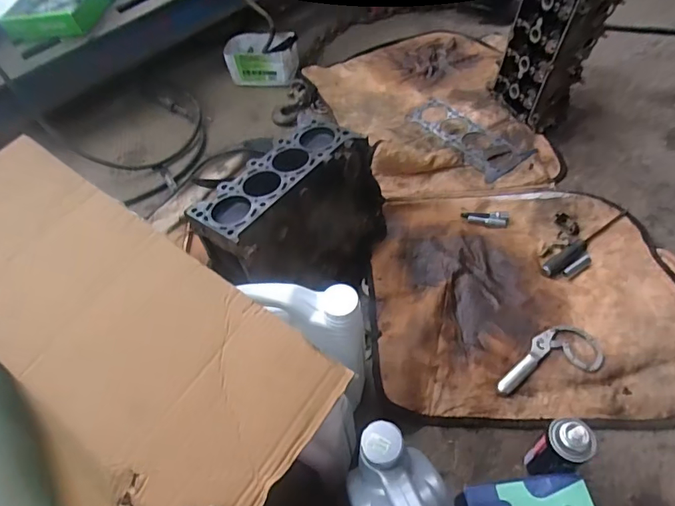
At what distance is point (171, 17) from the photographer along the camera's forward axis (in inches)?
51.23

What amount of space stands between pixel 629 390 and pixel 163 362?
0.730 meters

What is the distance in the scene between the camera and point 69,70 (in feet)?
3.814

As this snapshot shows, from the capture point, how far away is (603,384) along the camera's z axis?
786 millimetres

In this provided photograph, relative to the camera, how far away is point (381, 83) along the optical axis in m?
1.350

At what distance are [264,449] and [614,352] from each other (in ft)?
2.080

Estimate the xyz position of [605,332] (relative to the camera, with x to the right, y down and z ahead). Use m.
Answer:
(0.478, 0.142, 0.833)

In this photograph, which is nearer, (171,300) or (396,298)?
(171,300)

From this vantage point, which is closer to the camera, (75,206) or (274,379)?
(274,379)

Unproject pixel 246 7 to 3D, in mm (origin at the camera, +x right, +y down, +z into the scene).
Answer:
(-274, -739, 1390)

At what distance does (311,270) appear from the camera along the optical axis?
878 mm

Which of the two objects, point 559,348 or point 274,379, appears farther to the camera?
point 559,348

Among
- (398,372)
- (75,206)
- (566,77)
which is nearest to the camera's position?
(75,206)

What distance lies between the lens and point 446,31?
1502mm

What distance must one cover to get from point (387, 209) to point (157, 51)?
2.734 ft

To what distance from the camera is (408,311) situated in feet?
2.890

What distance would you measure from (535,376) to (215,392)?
0.552 m

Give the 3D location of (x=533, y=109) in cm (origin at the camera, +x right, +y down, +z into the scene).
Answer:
(49.2, -36.1, 116.9)

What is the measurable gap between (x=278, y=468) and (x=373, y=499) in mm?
111

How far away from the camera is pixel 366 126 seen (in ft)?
3.990

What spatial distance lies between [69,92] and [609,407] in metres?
1.374

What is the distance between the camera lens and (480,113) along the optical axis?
48.79 inches

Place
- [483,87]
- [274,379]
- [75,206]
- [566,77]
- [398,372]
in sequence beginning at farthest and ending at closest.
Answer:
[483,87] > [566,77] > [398,372] > [75,206] > [274,379]
